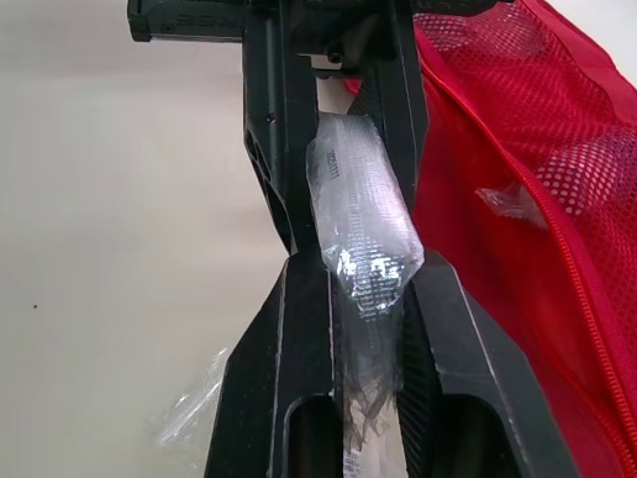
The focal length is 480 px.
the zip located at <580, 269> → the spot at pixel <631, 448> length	64 millimetres.
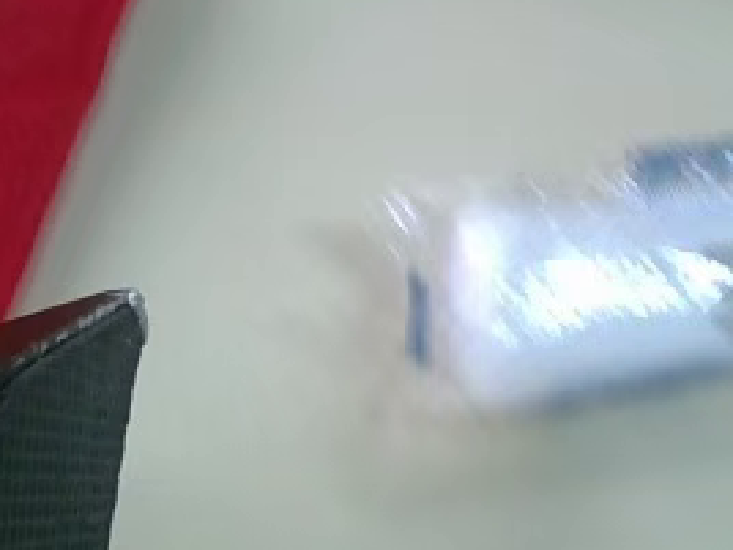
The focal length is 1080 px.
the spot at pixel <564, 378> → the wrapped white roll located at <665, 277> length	22 millimetres.
